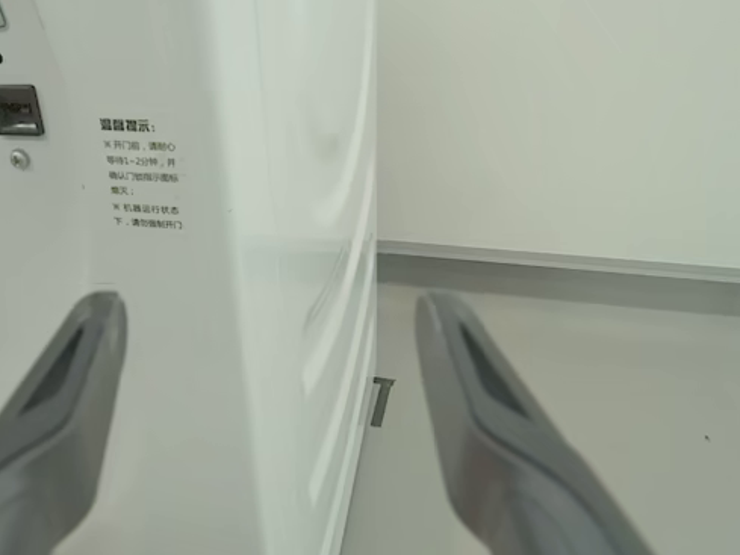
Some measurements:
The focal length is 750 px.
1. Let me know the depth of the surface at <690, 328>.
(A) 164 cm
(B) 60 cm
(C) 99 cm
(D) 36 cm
(C)
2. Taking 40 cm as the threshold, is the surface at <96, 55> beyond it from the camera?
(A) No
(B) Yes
(A)
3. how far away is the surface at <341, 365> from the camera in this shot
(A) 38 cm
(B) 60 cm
(B)
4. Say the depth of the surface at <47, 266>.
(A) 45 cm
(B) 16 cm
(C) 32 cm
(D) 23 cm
(C)
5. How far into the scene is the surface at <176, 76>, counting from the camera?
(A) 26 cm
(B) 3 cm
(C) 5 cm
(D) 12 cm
(A)
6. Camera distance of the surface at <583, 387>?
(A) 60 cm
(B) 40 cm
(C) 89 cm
(C)
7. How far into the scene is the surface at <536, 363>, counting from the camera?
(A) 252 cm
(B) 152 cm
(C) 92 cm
(C)
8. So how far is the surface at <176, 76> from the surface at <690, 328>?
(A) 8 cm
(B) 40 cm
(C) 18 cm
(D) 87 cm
(D)
